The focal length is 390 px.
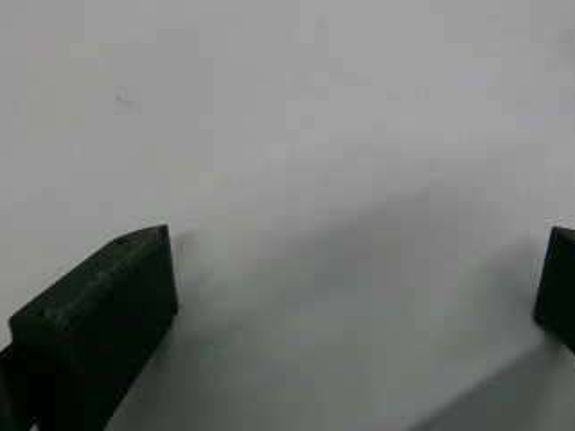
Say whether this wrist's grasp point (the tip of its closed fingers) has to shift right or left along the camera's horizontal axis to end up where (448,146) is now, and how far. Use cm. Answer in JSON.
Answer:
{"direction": "right", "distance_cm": 3.2}

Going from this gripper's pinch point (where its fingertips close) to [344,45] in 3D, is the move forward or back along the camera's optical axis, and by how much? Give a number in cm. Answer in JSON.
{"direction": "forward", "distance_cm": 3.1}

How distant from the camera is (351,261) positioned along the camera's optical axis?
0.11 metres

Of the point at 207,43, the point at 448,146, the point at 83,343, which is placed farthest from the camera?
the point at 207,43

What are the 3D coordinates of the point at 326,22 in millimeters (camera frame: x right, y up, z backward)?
(15, 75, -150)

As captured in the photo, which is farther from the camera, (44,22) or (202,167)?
(44,22)

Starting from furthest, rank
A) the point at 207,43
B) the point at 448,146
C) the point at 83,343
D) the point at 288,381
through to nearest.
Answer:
the point at 207,43, the point at 448,146, the point at 288,381, the point at 83,343

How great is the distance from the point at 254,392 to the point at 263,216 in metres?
0.05

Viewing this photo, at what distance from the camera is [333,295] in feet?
0.34

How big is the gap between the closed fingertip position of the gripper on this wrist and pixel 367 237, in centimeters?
0.4

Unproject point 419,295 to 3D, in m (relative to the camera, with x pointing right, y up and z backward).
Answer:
(0.035, -0.022, -0.102)

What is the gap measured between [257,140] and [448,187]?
0.06 metres

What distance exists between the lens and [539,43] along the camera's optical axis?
0.443 feet

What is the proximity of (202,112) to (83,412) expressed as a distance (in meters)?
0.10

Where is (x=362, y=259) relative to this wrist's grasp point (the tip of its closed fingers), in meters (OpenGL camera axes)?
(0.001, -0.005, 0.004)

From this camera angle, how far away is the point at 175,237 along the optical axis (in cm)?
11.7

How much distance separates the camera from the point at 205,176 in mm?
125

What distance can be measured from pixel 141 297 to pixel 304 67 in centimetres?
9.9

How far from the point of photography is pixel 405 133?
0.12 meters

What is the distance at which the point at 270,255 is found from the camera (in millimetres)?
111

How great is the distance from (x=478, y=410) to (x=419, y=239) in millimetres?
45

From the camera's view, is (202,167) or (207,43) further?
(207,43)

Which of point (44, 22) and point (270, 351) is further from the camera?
point (44, 22)

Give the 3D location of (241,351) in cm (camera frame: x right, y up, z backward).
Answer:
(-1.2, -3.5, -10.1)

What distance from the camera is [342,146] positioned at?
0.12 metres

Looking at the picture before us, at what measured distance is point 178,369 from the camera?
101 millimetres
